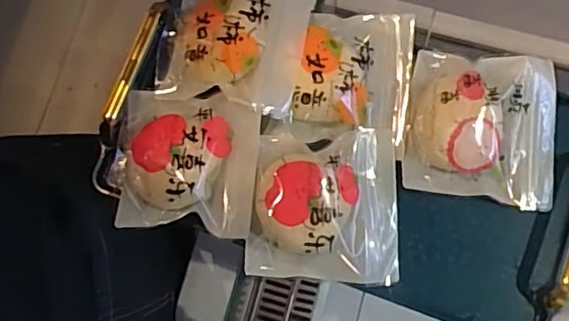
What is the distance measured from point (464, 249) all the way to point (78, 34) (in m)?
1.239

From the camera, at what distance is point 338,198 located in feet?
1.475

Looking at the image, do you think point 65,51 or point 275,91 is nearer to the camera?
point 275,91

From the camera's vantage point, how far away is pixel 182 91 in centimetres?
47.6

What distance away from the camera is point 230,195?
0.457 meters

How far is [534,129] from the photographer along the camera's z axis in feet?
1.554

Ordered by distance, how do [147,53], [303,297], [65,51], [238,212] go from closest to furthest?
[238,212], [147,53], [303,297], [65,51]

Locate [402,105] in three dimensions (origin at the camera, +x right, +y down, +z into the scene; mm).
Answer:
(101, -47, 481)

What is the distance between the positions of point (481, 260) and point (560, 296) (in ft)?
0.210

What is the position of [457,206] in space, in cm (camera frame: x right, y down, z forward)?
(14.7, 3.9, 47.7)

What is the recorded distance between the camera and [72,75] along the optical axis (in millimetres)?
1421

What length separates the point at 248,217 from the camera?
447 millimetres

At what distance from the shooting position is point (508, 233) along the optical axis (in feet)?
1.524

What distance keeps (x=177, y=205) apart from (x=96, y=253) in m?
0.073

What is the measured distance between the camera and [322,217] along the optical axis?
0.444m

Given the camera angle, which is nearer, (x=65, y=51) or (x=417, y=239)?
(x=417, y=239)

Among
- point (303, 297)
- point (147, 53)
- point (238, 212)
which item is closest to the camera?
point (238, 212)

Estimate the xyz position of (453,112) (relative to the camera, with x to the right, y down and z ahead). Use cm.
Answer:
(13.6, -3.9, 45.2)

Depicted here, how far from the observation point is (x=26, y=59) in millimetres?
1471

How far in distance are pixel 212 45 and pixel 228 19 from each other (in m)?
0.026

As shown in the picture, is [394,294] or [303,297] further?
[303,297]

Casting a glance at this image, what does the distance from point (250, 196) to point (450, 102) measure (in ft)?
0.585

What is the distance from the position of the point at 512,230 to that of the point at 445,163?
77 millimetres
